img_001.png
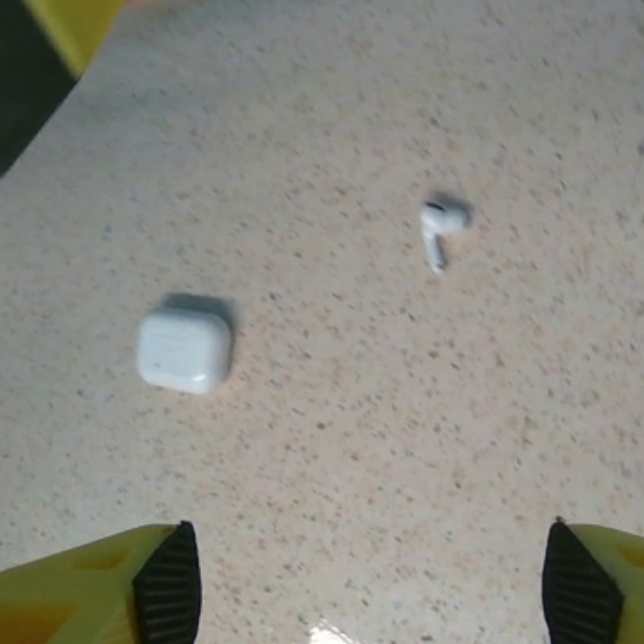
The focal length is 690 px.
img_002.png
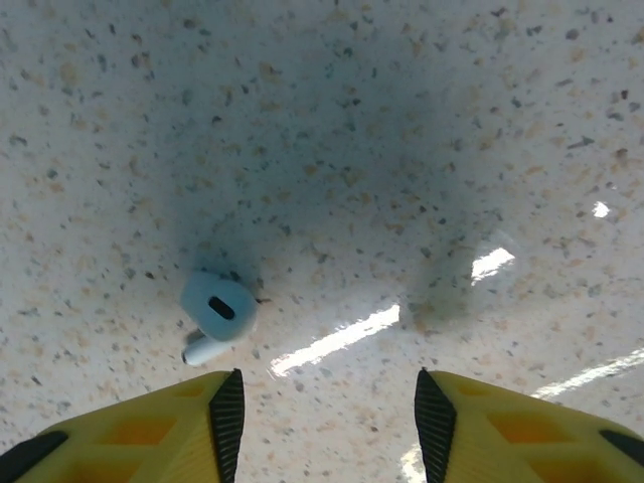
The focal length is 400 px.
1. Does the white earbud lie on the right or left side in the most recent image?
left
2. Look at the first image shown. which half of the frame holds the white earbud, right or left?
right
